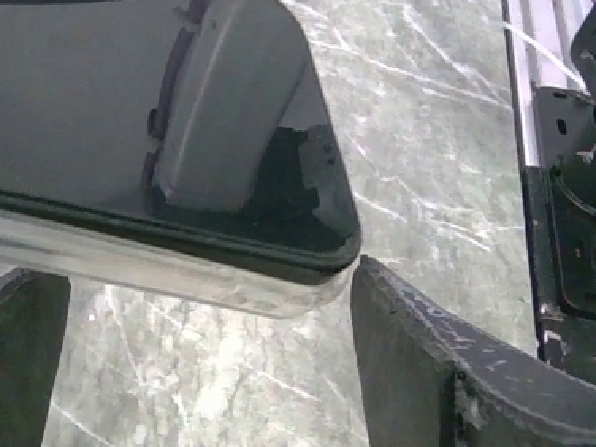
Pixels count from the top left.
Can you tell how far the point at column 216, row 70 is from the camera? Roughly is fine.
The range from the camera to the point at column 216, row 70 is 118 mm.
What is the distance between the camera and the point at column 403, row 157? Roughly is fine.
Looking through the camera, the point at column 403, row 157 is about 485 mm away.
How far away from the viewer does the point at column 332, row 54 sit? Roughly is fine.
The distance between the lens and the point at column 332, row 54 is 550 mm.
